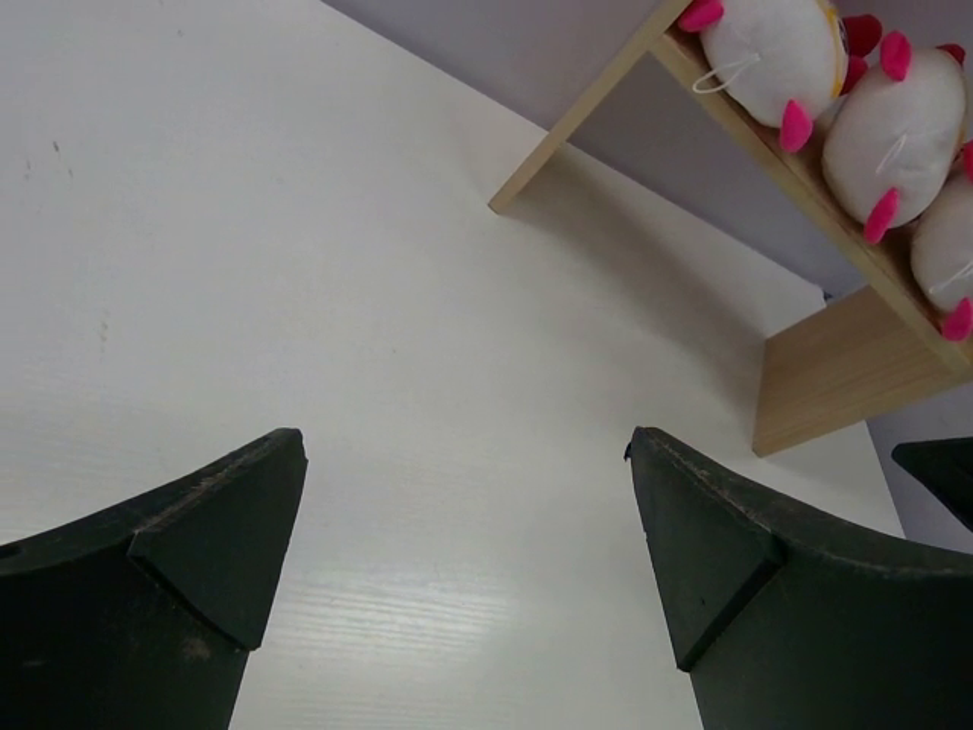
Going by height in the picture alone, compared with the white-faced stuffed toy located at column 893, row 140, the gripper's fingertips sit lower.
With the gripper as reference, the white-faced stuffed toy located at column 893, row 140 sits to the right.
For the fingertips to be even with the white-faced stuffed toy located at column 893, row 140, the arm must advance 11 inches.
